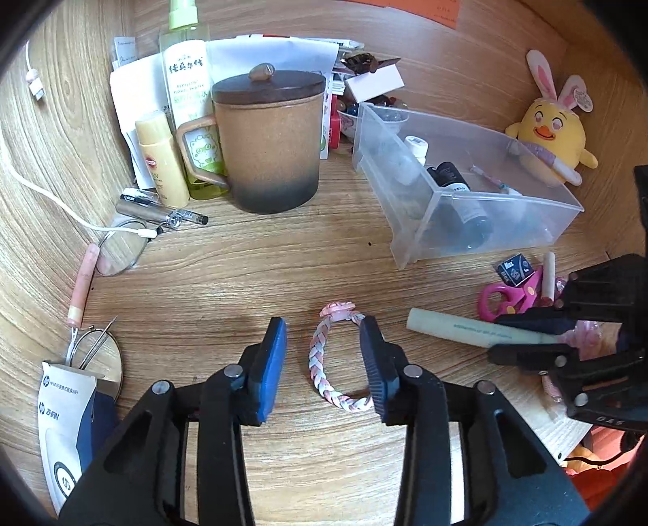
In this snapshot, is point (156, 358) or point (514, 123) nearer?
point (156, 358)

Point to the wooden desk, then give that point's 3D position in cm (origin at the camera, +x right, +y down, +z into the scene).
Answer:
(227,291), at (-7.0, 2.2, 16.9)

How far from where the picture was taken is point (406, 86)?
30.4cm

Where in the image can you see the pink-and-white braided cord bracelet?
[330,360]

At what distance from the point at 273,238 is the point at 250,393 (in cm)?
14.6

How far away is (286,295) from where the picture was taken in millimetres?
171

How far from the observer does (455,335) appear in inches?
5.10

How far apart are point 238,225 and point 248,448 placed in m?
0.174

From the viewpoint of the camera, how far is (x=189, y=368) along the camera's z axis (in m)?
0.132

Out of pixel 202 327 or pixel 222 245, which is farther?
pixel 222 245

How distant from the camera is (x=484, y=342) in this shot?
0.120 metres

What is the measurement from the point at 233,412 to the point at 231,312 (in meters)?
0.108

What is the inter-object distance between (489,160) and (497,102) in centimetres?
18.1

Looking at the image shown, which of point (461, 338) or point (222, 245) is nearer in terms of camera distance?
point (461, 338)

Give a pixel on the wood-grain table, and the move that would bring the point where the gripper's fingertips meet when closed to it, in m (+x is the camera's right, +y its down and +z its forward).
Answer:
[243, 275], offset (-0.060, -0.024, 0.048)

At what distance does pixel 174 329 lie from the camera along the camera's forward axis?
0.147 m

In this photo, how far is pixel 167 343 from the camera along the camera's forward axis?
140 millimetres

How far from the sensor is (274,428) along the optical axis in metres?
0.117

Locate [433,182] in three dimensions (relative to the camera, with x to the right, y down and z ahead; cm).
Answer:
(6.5, -4.7, 13.3)

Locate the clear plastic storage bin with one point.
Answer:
(465,202)

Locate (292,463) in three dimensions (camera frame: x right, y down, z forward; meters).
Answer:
(-0.018, 0.112, 0.104)
